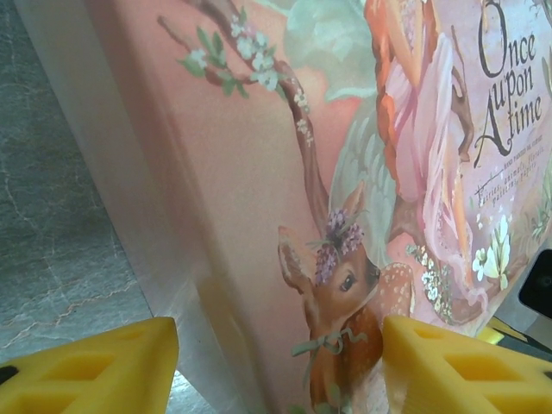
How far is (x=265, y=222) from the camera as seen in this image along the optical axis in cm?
6.6

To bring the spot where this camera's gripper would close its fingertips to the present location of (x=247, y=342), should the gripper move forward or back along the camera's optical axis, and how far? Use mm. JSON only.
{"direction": "back", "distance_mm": 27}

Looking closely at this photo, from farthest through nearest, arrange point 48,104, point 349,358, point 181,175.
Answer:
point 48,104 > point 349,358 > point 181,175

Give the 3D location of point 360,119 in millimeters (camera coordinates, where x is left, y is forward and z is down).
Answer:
(-21, 81, -21)

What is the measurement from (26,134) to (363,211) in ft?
0.352

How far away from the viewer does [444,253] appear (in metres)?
0.116

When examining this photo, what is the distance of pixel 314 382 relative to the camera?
78 millimetres

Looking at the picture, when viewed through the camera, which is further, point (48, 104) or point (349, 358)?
point (48, 104)

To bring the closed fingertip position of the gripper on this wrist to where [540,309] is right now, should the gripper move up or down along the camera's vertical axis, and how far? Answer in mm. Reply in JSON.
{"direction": "down", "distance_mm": 31}

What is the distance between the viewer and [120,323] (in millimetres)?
130

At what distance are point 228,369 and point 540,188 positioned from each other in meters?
0.182

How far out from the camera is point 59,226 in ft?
0.379

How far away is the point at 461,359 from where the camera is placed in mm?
71

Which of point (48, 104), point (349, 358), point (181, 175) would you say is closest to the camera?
point (181, 175)

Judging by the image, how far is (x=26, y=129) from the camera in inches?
4.25

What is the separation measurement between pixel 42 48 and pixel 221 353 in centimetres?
10.9

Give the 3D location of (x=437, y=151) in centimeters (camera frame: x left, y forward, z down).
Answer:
(-5.3, 10.7, -1.8)

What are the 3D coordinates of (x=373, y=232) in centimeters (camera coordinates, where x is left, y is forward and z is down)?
(-2.6, 8.7, 0.6)

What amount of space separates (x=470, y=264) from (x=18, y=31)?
176 millimetres

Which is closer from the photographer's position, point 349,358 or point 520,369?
point 520,369

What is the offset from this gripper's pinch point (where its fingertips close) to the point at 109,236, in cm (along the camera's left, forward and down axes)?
(6.2, 3.3, -2.4)

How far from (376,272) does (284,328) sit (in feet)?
0.106

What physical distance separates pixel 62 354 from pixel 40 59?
9.3cm

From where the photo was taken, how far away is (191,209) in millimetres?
61

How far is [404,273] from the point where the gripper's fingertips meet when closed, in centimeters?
4.1

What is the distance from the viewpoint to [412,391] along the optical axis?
0.072 meters
